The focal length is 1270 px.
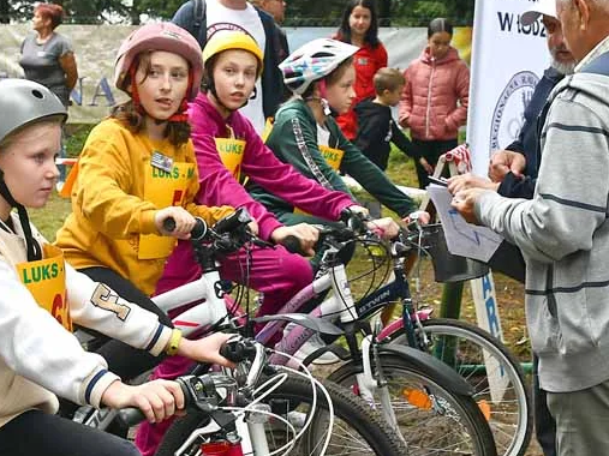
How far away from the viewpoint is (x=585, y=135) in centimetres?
317

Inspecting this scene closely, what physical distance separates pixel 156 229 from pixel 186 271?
778 millimetres

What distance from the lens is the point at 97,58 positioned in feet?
55.0

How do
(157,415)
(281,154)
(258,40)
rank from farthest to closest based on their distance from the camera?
(258,40) > (281,154) > (157,415)

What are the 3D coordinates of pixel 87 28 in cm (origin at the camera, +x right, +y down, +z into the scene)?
(-289, -266, 1674)

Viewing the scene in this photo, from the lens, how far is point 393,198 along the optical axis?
5.46 m

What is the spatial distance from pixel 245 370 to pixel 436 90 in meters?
8.12

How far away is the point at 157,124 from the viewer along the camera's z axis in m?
4.61

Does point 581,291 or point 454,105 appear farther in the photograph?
point 454,105

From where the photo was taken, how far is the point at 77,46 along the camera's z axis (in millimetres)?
16777

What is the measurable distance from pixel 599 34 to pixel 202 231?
1436 millimetres

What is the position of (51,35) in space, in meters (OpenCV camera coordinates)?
(-2.56, -1.95, 12.74)

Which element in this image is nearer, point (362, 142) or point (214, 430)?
point (214, 430)

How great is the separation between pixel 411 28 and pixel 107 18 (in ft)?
23.9

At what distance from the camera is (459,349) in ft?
18.1

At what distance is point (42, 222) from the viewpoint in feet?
37.5

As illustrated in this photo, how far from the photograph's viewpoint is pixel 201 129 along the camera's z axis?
198 inches

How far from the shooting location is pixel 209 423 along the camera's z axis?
359 centimetres

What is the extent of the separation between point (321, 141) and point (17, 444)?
2775 mm

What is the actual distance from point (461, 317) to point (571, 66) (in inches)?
180

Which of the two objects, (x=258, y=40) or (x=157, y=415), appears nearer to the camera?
(x=157, y=415)

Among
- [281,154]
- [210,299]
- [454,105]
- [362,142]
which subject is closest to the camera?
[210,299]

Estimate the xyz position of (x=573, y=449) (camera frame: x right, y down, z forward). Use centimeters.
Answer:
(73, 60, 342)
